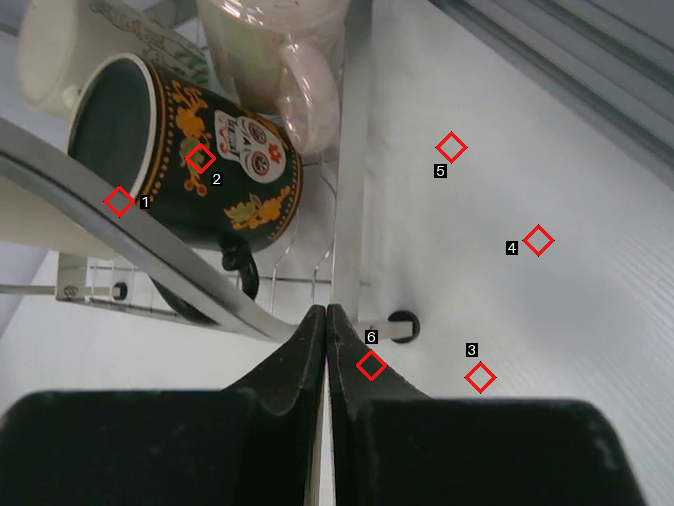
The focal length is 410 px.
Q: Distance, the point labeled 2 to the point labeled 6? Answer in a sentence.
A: The distance is about 170 mm.
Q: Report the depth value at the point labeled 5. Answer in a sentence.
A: The depth is 280 mm.
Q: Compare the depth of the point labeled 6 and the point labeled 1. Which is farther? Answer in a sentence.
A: It would be the point labeled 1.
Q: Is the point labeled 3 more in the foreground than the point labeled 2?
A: no
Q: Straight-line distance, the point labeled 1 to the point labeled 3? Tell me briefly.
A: Estimated: 227 mm.
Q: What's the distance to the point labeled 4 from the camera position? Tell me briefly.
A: 245 mm from the camera.
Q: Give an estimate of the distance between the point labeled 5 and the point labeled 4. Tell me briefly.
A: 86 mm or so.
